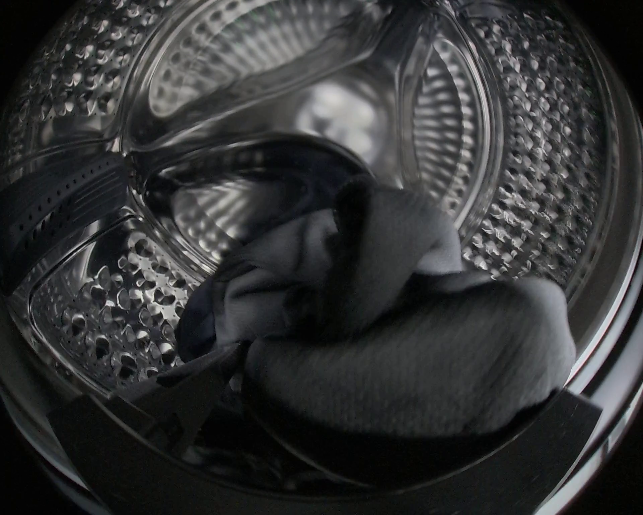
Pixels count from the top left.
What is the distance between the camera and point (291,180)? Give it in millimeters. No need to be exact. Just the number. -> 173
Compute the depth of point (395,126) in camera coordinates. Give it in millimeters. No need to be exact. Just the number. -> 138
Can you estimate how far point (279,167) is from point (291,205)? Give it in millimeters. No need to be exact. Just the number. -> 44
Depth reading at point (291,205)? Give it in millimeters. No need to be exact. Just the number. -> 189
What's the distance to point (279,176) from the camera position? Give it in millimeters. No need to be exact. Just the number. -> 168
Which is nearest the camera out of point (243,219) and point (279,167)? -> point (279,167)
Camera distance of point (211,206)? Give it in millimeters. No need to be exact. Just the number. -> 183
